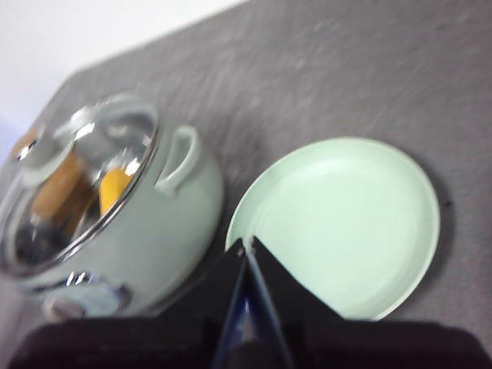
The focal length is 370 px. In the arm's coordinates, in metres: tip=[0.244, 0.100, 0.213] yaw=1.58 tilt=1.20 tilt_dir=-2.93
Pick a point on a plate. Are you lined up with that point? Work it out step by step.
Plate: at (343, 209)
Going straight down, the gripper lands: below the image
Gap right in the image ~ 0.009 m
Gap up in the image ~ 0.152 m
Image right, in the arm's axes = (cos(yaw), sin(yaw)) = (cos(1.58), sin(1.58)) = (-0.009, 1.000)
Image up, in the arm's axes = (-sin(yaw), cos(yaw)) = (-1.000, -0.009)
Move = gap right * image right + gap up * image up = 0.009 * (-0.009, 1.000) + 0.152 * (-1.000, -0.009) = (-0.152, 0.008) m
New position = tip + move = (0.244, 0.100) + (-0.152, 0.008) = (0.092, 0.108) m
Distance to move = sqrt((-0.152)**2 + 0.008**2) = 0.152 m
Lined up (within 0.02 m)? 0.152 >= 0.02, so no
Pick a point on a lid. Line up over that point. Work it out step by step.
Lid: at (76, 172)
Going straight down, the gripper lands: below the image
Gap right in the image ~ -0.309 m
Gap up in the image ~ 0.275 m
Image right, in the arm's axes = (cos(yaw), sin(yaw)) = (cos(1.58), sin(1.58)) = (-0.009, 1.000)
Image up, in the arm's axes = (-sin(yaw), cos(yaw)) = (-1.000, -0.009)
Move = gap right * image right + gap up * image up = -0.309 * (-0.009, 1.000) + 0.275 * (-1.000, -0.009) = (-0.272, -0.311) m
New position = tip + move = (0.244, 0.100) + (-0.272, -0.311) = (-0.028, -0.211) m
Distance to move = sqrt((-0.272)**2 + (-0.311)**2) = 0.413 m
Lined up already (within 0.02 m)? 0.413 >= 0.02, so no
